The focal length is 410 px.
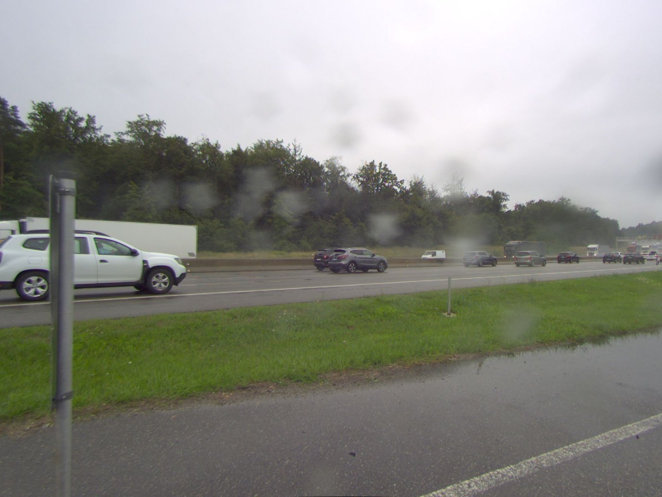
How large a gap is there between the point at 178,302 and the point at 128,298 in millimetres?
2635

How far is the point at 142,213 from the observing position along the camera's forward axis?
66.1m

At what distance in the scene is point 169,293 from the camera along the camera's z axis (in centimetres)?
1069

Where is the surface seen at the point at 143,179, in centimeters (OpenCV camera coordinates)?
(-3632, -1289, 8079)

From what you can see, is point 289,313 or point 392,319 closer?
point 289,313

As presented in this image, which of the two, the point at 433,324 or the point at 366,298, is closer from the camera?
the point at 433,324

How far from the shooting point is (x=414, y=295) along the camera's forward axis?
413 inches

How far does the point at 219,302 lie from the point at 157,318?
1.60 meters

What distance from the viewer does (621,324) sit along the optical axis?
7893 millimetres

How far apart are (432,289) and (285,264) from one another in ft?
67.4

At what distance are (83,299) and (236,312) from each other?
483cm

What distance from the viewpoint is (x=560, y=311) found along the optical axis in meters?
9.10

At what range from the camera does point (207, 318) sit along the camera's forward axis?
716 cm

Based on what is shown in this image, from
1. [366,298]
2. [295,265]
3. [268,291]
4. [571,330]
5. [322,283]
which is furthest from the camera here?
[295,265]

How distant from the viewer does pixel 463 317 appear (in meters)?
8.90

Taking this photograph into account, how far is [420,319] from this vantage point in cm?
865

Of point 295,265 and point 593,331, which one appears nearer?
point 593,331

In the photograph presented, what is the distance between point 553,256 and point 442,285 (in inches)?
2185

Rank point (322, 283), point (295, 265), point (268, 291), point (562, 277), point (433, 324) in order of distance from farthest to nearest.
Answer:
point (295, 265) → point (562, 277) → point (322, 283) → point (268, 291) → point (433, 324)

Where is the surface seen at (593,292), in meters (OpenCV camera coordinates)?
(9.00, 1.46, 13.62)

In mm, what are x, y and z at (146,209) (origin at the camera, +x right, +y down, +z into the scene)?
(-29863, -6007, 67272)

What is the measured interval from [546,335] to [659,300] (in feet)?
24.9

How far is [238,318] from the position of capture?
7.32 metres
